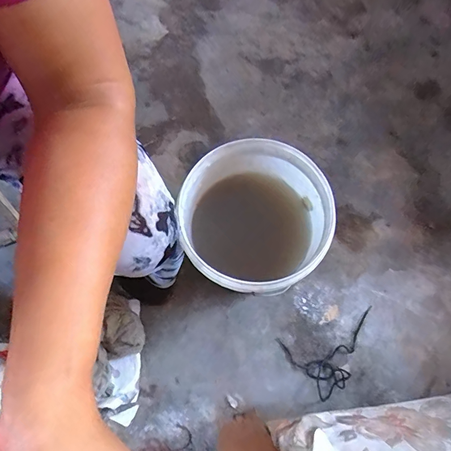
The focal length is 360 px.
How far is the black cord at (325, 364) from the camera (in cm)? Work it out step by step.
Endpoints: (276, 341), (371, 307)
Actual size: about 21.0 cm
Size in pixels = sqrt((371 - 276)^2 + (341 - 307)^2) = 101 px
Depth = focal length * actual size / size in pixels = 360 * 21.0 / 101 = 74.9 cm
